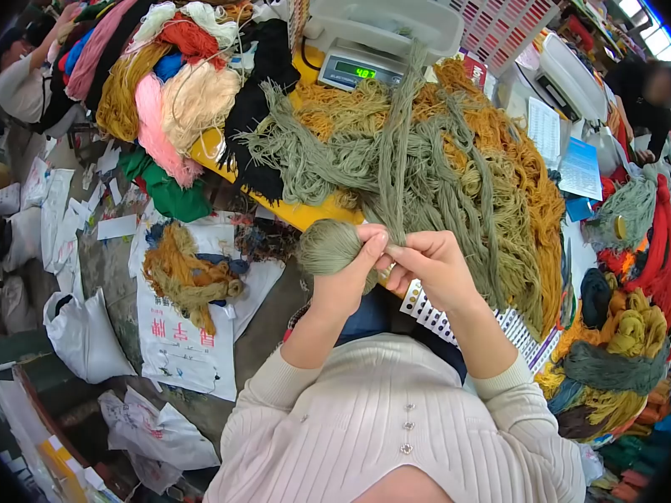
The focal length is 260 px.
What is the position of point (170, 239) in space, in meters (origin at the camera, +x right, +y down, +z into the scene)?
(-0.731, -0.051, 0.977)

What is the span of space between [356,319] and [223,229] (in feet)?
2.534

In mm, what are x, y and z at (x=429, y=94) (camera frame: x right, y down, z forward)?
(173, -286, 385)

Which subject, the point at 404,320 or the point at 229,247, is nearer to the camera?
the point at 404,320

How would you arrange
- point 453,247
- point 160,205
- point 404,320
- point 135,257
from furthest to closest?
1. point 135,257
2. point 160,205
3. point 404,320
4. point 453,247

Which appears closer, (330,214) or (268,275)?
(330,214)

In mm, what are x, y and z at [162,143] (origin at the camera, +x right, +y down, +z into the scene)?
(-336, -209, 387)

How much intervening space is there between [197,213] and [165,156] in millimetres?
294

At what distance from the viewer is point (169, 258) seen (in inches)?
36.14

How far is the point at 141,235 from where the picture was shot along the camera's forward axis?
100.2 cm

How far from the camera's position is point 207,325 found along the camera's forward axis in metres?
0.978

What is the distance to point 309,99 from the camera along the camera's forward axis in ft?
1.371

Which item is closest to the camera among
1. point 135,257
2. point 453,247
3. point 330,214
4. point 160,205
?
point 453,247

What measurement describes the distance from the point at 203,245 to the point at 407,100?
961 mm

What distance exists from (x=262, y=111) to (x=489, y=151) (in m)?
0.408

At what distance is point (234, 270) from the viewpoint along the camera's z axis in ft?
3.211

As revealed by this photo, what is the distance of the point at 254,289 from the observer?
3.261 feet

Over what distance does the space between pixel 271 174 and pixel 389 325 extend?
0.398 m

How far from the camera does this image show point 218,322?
995 millimetres

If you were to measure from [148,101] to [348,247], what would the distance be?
443 mm

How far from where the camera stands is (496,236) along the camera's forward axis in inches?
14.35

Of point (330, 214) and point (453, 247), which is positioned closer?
point (453, 247)

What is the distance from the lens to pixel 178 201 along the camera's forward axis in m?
0.629
